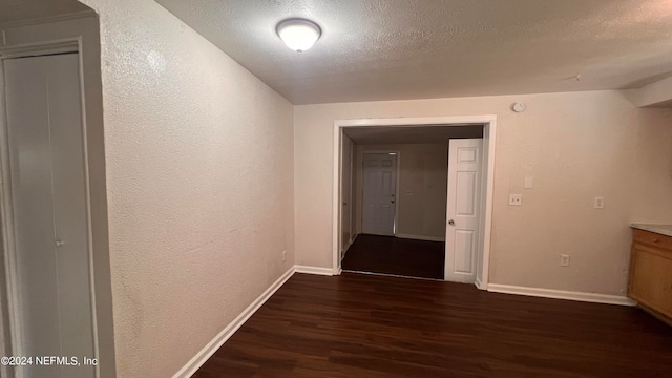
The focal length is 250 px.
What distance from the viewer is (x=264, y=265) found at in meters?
2.79

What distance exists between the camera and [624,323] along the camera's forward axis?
8.02 ft

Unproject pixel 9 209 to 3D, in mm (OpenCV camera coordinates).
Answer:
(-1812, 114, 1414)

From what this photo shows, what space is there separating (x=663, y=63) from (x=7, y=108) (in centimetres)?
457

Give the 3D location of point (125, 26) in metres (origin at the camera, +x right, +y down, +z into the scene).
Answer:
(-1.07, -0.83, 1.30)

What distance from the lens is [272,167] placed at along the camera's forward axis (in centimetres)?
294

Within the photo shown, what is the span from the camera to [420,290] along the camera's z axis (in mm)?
3139

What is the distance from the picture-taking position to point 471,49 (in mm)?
1907

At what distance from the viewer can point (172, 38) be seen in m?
1.57

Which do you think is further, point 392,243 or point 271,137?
point 392,243

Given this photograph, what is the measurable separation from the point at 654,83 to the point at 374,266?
146 inches

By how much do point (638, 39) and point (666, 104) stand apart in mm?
1476

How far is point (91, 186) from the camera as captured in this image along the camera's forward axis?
1.26 m

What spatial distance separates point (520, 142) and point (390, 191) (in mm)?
3334

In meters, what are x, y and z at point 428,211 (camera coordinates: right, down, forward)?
(2.13, 0.52, 5.82)

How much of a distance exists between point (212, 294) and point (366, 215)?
4651mm

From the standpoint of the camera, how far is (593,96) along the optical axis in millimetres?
2777

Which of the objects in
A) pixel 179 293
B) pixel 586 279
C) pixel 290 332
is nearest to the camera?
pixel 179 293

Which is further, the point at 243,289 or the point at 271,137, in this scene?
the point at 271,137

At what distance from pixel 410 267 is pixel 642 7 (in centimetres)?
346

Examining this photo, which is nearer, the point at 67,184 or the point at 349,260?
the point at 67,184

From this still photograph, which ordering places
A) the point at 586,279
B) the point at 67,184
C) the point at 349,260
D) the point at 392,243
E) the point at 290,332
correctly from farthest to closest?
1. the point at 392,243
2. the point at 349,260
3. the point at 586,279
4. the point at 290,332
5. the point at 67,184

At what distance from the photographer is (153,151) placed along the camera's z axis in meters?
1.48
